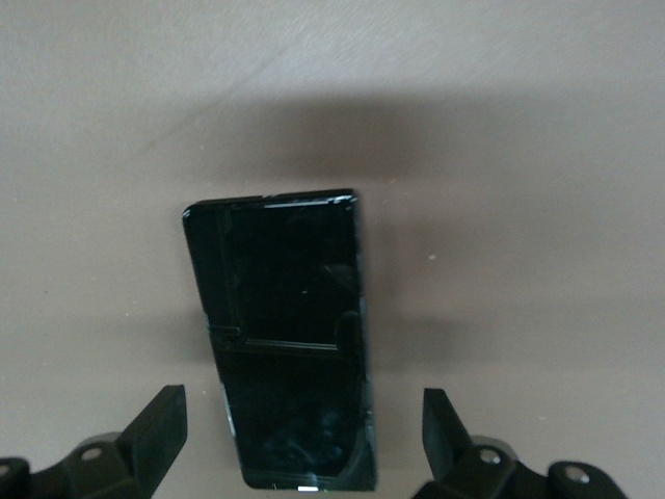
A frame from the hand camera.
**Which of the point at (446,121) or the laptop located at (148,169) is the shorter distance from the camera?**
not in this picture

